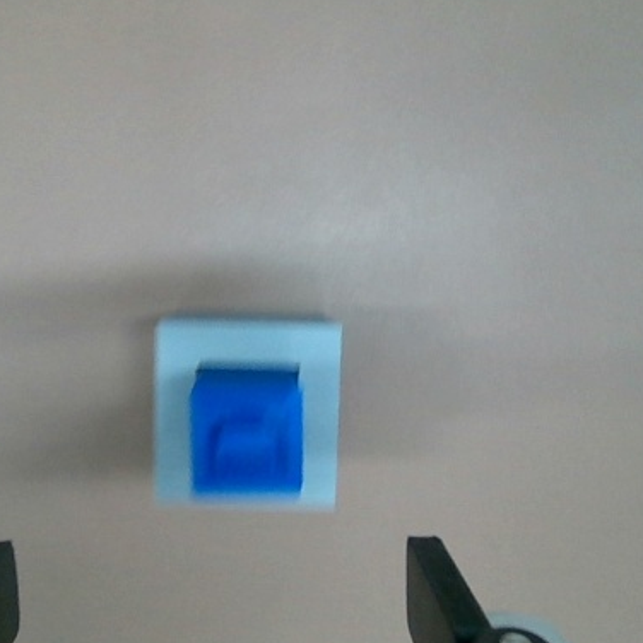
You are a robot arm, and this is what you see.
The estimated depth of the blue block at (245,409) from the camera is twenty-nine centimetres.
